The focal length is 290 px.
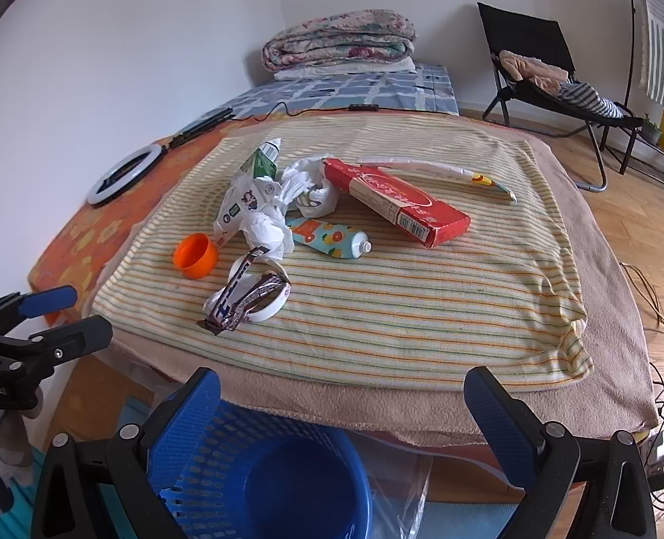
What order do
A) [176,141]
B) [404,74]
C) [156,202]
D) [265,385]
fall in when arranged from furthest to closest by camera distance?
1. [404,74]
2. [176,141]
3. [156,202]
4. [265,385]

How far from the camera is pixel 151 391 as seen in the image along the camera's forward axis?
0.519 metres

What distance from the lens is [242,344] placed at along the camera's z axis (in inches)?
8.74

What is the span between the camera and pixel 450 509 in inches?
12.17

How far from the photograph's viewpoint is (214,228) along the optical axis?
0.294 m

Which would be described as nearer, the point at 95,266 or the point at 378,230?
the point at 378,230

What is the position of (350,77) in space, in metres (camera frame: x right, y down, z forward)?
(0.070, -0.837, 1.061)

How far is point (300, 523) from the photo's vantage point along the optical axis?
32.6cm

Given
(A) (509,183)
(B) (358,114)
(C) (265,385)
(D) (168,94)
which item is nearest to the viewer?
(C) (265,385)

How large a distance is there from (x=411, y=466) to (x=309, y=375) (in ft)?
1.088

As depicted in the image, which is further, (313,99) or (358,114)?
(313,99)

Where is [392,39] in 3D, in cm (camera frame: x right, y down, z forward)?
(25.7, -103.6, 97.1)

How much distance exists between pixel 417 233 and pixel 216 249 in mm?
202

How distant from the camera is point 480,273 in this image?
23.2 cm

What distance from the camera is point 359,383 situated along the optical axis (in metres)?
0.185

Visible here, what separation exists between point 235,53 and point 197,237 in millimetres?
1358

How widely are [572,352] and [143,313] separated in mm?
395

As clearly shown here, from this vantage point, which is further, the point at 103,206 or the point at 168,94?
the point at 168,94

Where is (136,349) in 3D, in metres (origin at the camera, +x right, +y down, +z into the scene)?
(-0.192, 0.075, 0.230)

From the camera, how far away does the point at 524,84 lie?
650 millimetres

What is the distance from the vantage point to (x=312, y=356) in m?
0.207

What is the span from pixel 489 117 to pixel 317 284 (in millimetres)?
1654

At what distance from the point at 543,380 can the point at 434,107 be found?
27.85 inches
